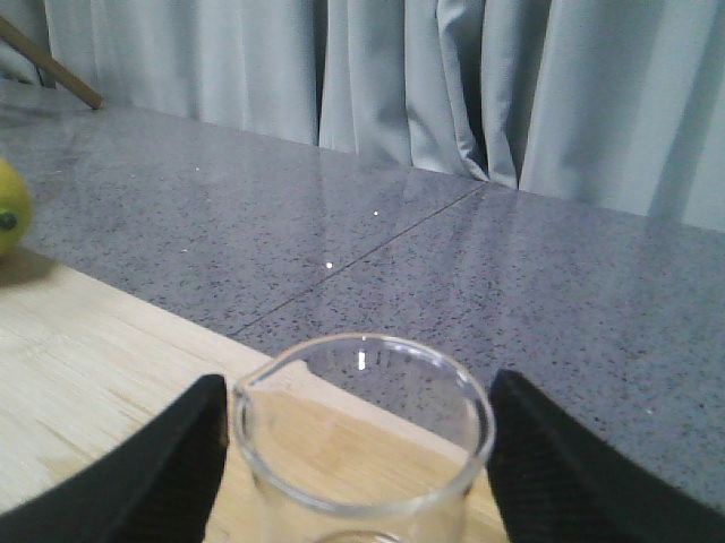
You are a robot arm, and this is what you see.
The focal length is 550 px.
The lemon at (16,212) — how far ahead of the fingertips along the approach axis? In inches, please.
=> 6.2in ahead.
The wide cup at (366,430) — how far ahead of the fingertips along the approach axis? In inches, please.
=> 1.9in ahead.
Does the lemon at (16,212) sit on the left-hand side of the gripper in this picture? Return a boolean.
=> true
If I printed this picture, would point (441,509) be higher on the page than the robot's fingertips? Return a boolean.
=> False.
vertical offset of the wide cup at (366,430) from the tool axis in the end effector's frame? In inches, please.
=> Move 1.7in down.
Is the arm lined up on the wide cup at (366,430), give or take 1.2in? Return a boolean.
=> false
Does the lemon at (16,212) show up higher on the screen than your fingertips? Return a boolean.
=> True.
